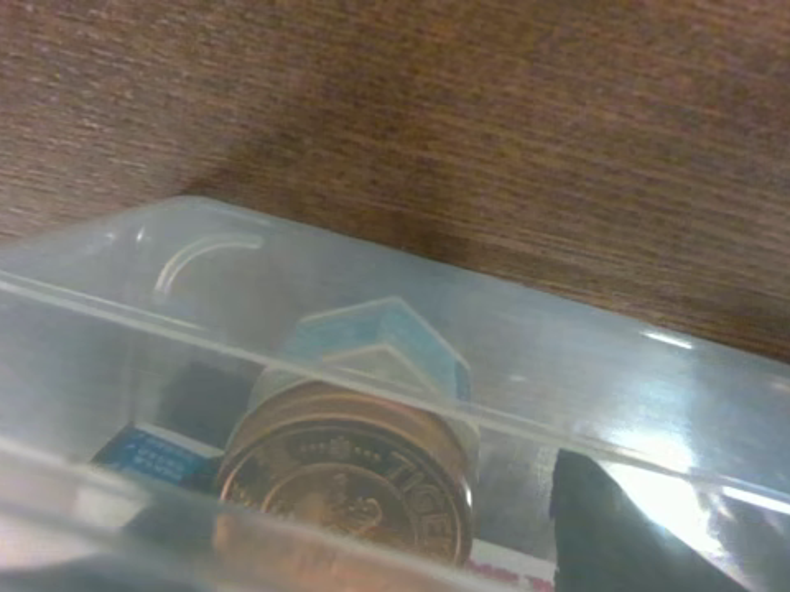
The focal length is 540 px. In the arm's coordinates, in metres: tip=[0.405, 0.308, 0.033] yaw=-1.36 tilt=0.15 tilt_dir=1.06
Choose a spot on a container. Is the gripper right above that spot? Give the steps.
Container: pixel (109, 326)
Where the gripper would land: (388, 382)
Offset right in the image ≈ -0.072 m
Offset up in the image ≈ 0.010 m
Image right, in the arm's axes = (cos(yaw), sin(yaw)) = (cos(-1.36), sin(-1.36)) = (0.209, -0.978)
Image up, in the arm's axes = (-sin(yaw), cos(yaw)) = (0.978, 0.209)
Move = offset right × image right + offset up × image up = -0.072 × (0.209, -0.978) + 0.010 × (0.978, 0.209) = (-0.005, 0.073) m
Target = tip + move = (0.405, 0.308) + (-0.005, 0.073) = (0.400, 0.381) m
Length of the move = √((-0.005)² + 0.073²) = 0.073 m
Lined up (within 0.02 m)? 0.073 ≥ 0.02, so no
